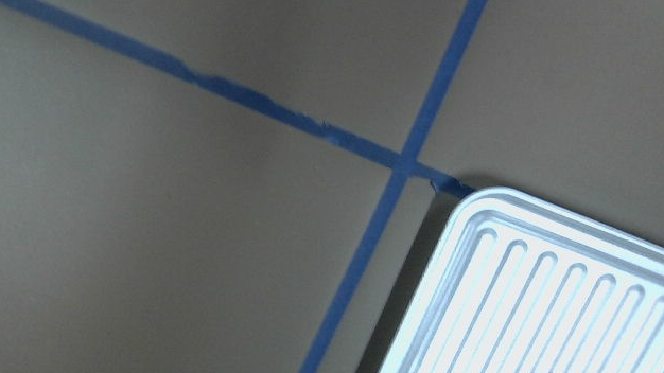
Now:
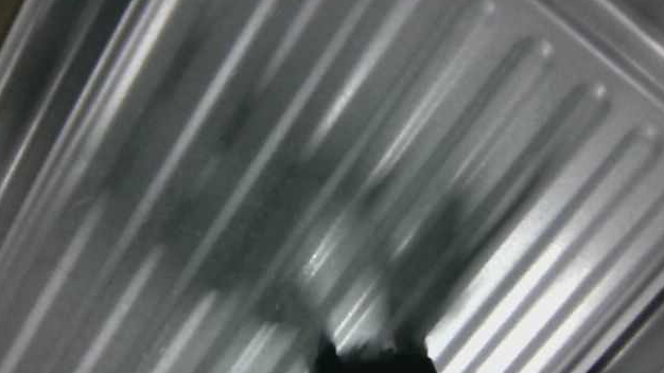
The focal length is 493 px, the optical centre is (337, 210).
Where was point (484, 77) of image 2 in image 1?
[585, 291]
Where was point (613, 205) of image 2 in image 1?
[655, 329]
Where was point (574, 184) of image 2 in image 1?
[635, 325]
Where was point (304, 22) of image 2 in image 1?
[503, 287]
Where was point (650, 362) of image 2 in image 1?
out of view
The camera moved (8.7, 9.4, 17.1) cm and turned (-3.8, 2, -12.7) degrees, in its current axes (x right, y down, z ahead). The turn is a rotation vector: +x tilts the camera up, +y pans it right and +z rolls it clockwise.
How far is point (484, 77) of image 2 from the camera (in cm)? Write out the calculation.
Same point in image 1: (585, 291)
Lens distortion: small
With the camera's turn undone = (585, 291) rotated by (3.8, -2, 12.7) degrees = (542, 306)
Disparity in y = 306 - 77 = 229 px
Pixels from centre = 306 - 210 = 96 px
Depth = (focal length · move down - pixels from centre · move ahead) / disparity = (493 · 9.4 - 96 · 17.1) / 229 = (4634.2 - 1641.6) / 229 = 2992.6 / 229 = 13.1 cm
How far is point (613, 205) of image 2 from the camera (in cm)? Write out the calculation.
Same point in image 1: (655, 329)
Lens distortion: small
With the camera's turn undone = (655, 329) rotated by (3.8, -2, 12.7) degrees = (597, 355)
Disparity in y = 355 - 205 = 150 px
Pixels from centre = 355 - 210 = 145 px
Depth = (focal length · move down - pixels from centre · move ahead) / disparity = (493 · 9.4 - 145 · 17.1) / 150 = (4634.2 - 2479.5) / 150 = 2154.7 / 150 = 14.4 cm
